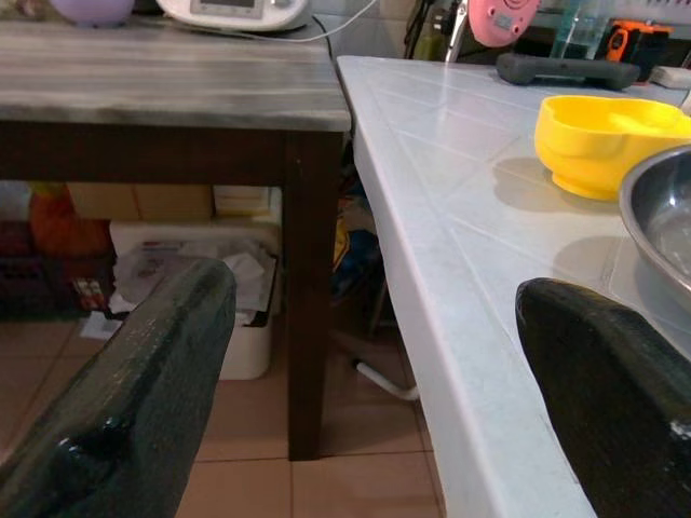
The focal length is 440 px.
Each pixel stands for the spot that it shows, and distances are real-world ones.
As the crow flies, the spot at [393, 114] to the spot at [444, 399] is 37 centimetres.
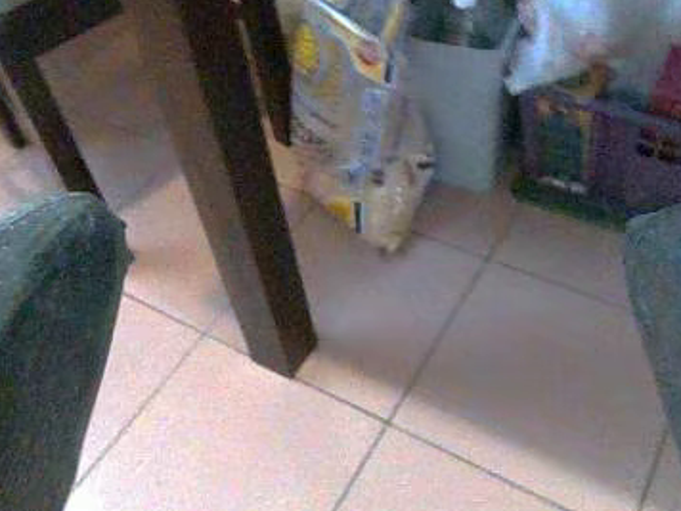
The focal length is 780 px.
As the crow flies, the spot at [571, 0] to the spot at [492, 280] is 38 centimetres.
